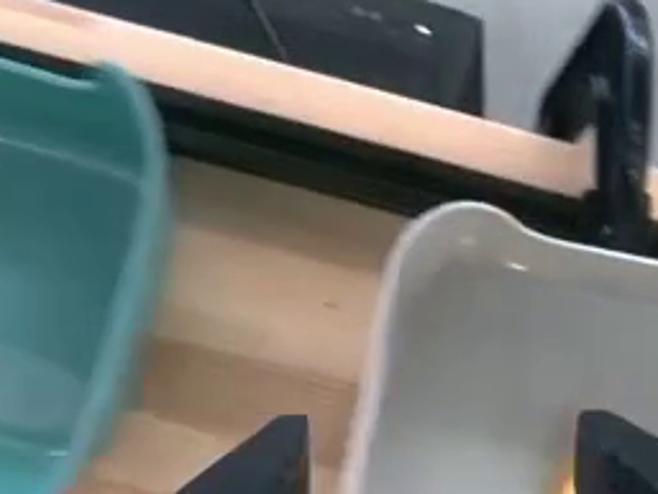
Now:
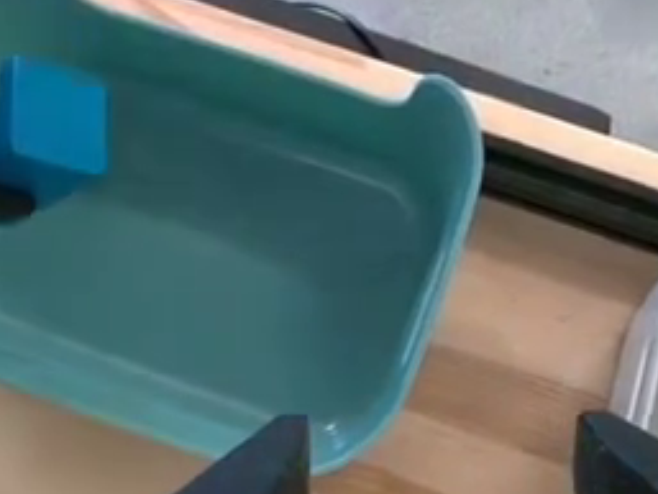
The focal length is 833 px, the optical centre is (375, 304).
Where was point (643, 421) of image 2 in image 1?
[349, 454]
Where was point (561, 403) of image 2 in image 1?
[333, 400]
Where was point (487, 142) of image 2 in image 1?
[224, 112]
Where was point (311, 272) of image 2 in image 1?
[42, 274]
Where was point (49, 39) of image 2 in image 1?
out of view
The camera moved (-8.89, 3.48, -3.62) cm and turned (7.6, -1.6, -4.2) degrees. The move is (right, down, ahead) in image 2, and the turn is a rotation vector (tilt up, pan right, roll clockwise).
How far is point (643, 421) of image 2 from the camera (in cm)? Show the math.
Same point in image 1: (349, 454)
Lens distortion: small
Corrected for the turn = (349, 454) rotated by (-7.6, 1.6, 4.2) degrees = (356, 570)
Parallax in x = 356 - 643 = -287 px
Pixels from centre = 356 - 375 = -19 px
Depth = (focal length * move right - pixels from centre * move ahead) / parallax = (833 * (-8.89) - (-19) * (-3.62)) / (-287) = (-7405.37 - 68.78) / (-287) = -7474.15 / (-287) = 26.0 cm
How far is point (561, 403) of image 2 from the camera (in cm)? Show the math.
Same point in image 1: (333, 400)
Lens distortion: small
Corrected for the turn = (333, 400) rotated by (-7.6, 1.6, 4.2) degrees = (344, 512)
Parallax in x = 344 - 561 = -217 px
Pixels from centre = 344 - 375 = -31 px
Depth = (focal length * move right - pixels from centre * move ahead) / parallax = (833 * (-8.89) - (-31) * (-3.62)) / (-217) = (-7405.37 - 112.22) / (-217) = -7517.59 / (-217) = 34.6 cm
